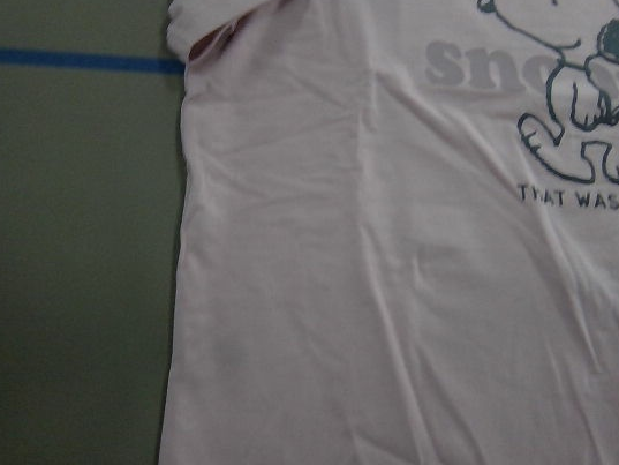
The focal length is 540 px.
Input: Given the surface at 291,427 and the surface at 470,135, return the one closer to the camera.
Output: The surface at 291,427
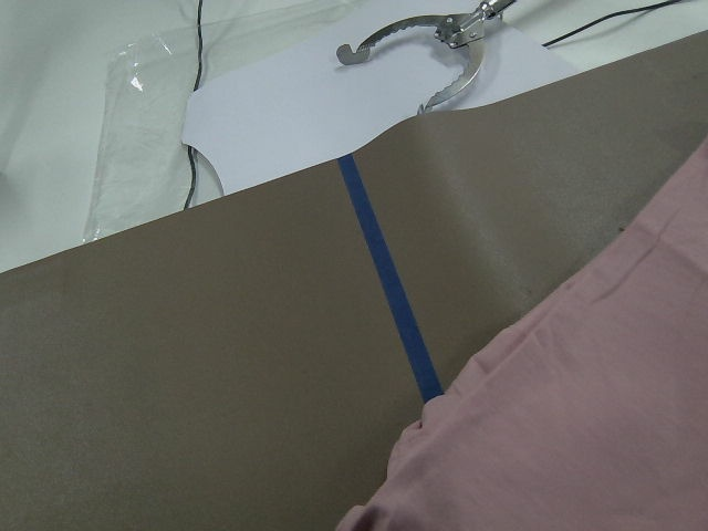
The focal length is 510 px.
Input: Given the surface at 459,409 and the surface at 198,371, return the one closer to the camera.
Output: The surface at 459,409
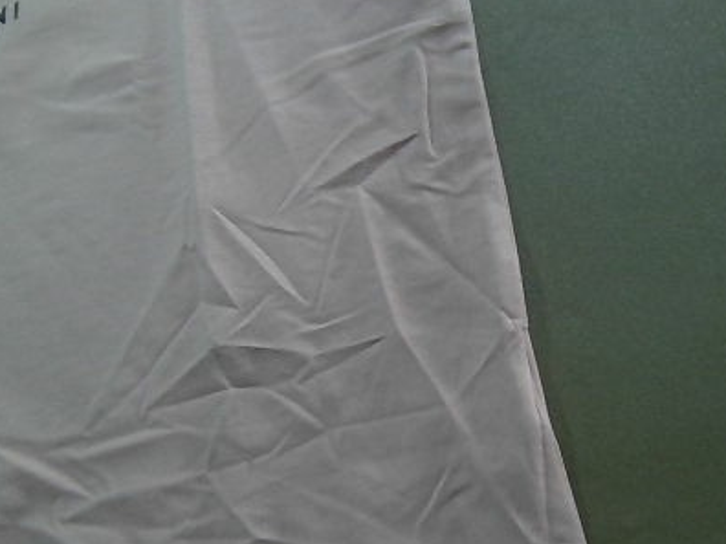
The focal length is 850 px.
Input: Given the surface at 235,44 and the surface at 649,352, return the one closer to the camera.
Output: The surface at 649,352
